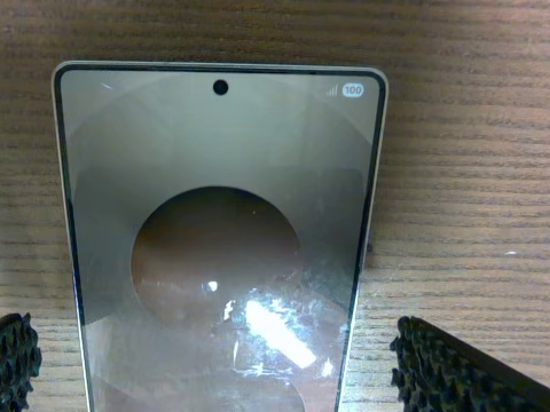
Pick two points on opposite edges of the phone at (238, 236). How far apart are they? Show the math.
Physical size ≈ 7.8 cm
Edge pixels: (69, 236), (366, 236)
Apparent size = 366 - 69 = 297 px
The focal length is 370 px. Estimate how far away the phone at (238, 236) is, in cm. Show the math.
Distance from the camera = focal length × physical size / apparent size = 370 × 7.8 / 297 = 9.7 cm
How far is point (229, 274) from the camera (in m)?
0.10
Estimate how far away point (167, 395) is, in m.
0.12
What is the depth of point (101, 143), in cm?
8.8
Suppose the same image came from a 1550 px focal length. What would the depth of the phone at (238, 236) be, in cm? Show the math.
Distance from the camera = focal length × physical size / apparent size = 1550 × 7.8 / 297 = 40.7 cm
